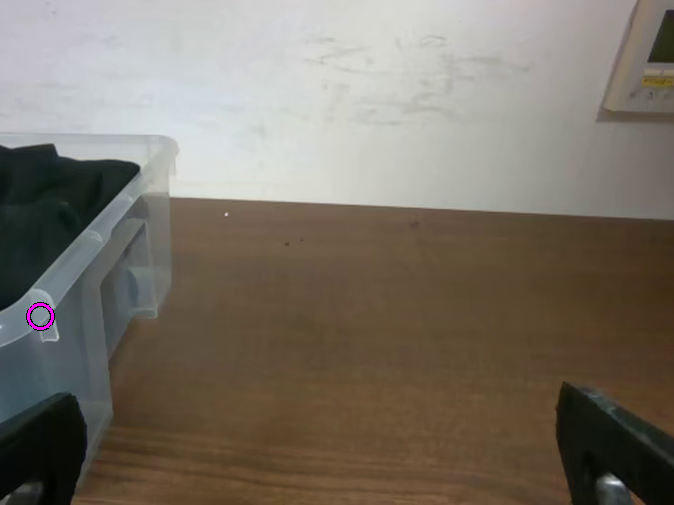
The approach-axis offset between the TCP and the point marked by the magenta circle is 0.089 m.
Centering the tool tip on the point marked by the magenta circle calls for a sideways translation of 0.110 m to the left.
